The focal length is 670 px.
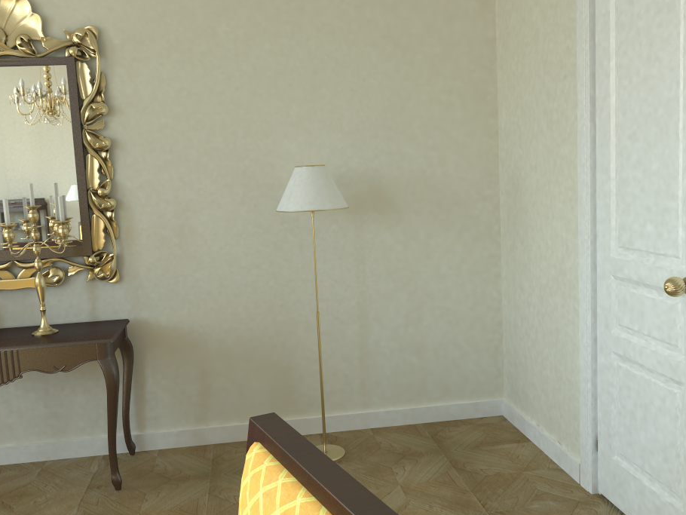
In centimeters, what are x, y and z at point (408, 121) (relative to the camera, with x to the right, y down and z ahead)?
(38, -77, 381)

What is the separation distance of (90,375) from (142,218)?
93cm

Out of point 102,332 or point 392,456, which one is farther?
point 392,456

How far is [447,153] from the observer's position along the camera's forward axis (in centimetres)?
386

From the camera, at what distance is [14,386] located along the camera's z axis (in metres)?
3.65

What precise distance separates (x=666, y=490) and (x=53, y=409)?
305 centimetres

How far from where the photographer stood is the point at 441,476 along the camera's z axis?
331 centimetres

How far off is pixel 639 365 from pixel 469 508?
38.3 inches

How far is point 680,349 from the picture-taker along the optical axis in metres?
2.42

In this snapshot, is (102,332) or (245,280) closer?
(102,332)

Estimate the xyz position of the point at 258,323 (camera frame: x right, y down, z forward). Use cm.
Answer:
(-48, 38, 381)

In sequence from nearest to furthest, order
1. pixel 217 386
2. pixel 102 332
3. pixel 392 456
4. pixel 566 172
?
pixel 566 172 < pixel 102 332 < pixel 392 456 < pixel 217 386

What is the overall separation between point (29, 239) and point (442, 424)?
2.54 m

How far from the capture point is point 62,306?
3.64 metres

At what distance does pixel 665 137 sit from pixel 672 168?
0.12 metres

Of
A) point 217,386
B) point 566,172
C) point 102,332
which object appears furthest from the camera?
point 217,386

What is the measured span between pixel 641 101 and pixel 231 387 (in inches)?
101

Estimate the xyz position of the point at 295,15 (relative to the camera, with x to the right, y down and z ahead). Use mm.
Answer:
(-263, -1327, 3648)

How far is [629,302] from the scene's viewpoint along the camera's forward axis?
2712 millimetres

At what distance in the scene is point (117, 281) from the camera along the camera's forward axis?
364 centimetres

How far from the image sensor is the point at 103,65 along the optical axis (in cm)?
353

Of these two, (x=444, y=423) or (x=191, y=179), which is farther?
(x=444, y=423)

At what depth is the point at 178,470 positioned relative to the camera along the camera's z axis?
351 cm
